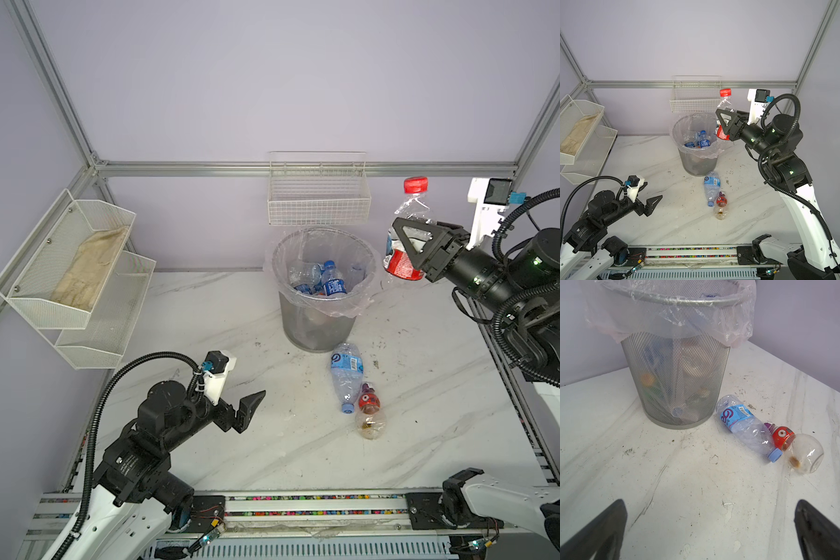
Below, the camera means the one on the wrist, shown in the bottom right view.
**Question:** Could you estimate how far the crushed blue-label bottle at x=740, y=422 is from the camera (millimeters)? Number only.
**Answer:** 400

**Question:** How far apart sideways are the gripper tips and the crushed blue-label bottle at x=740, y=422, and in what direction (millimeters)? Number only. Count right as positive.
**Answer:** 74

